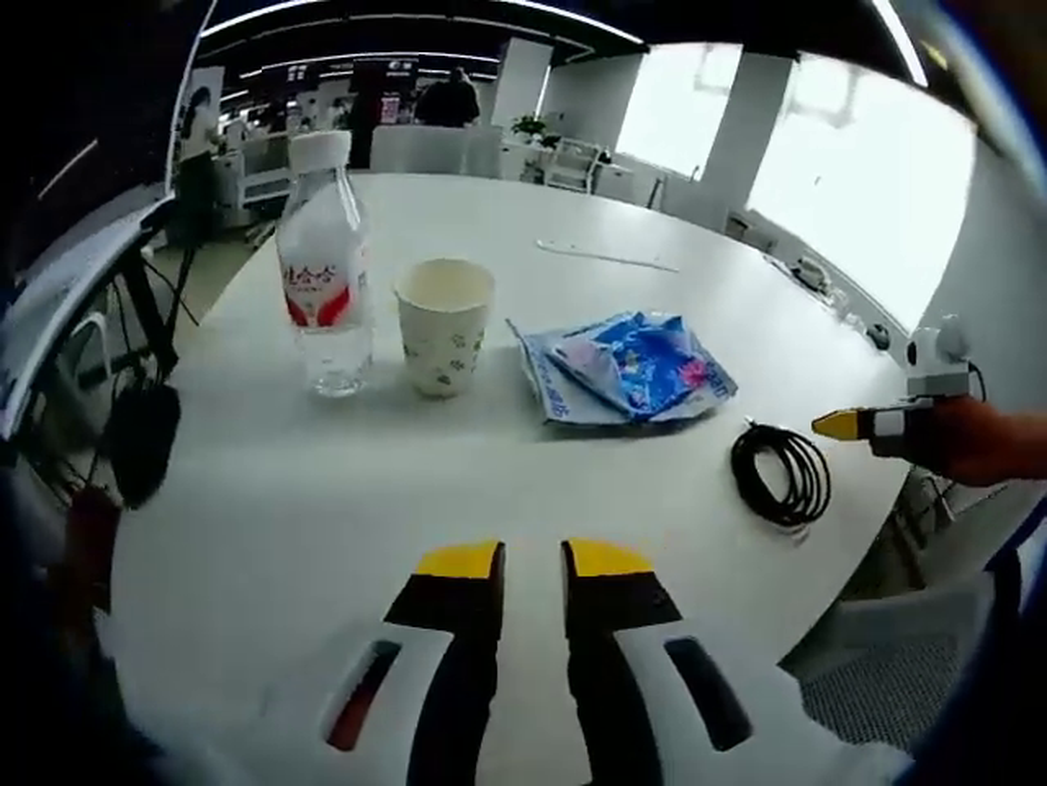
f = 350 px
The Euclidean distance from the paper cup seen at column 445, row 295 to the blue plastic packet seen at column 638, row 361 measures 17 cm.
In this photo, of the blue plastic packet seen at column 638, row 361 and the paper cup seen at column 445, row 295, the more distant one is the blue plastic packet.
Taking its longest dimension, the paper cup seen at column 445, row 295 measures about 10 cm.
